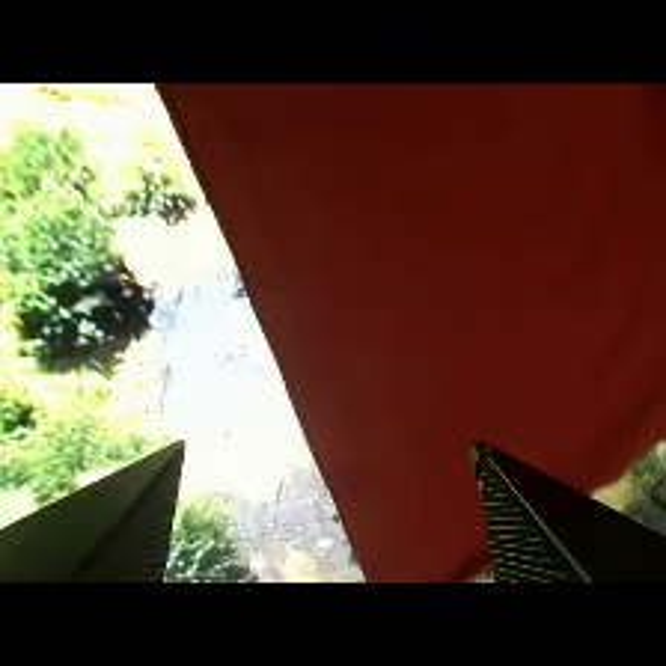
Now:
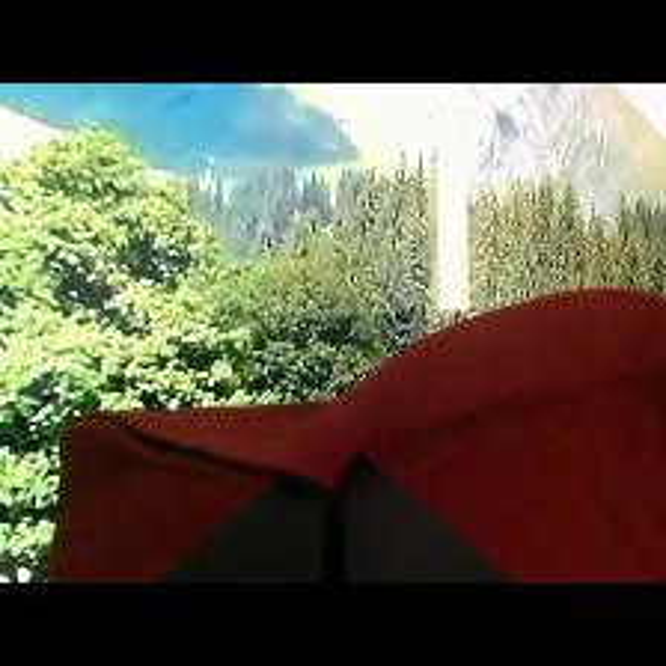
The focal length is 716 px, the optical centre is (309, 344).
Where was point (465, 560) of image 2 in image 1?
on the gripper
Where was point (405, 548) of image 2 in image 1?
on the gripper
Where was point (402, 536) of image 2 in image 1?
on the gripper
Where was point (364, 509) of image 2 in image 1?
on the gripper
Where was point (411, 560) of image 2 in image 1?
on the gripper
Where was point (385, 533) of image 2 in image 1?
on the gripper
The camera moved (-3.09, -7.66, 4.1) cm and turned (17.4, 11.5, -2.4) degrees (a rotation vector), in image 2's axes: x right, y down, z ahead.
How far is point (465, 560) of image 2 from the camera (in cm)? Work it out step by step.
In image 1: it moves with the camera, so can't triangulate
Estimated depth ≈ 10.7 cm
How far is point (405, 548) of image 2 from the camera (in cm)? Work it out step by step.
In image 1: it moves with the camera, so can't triangulate
Estimated depth ≈ 11.1 cm
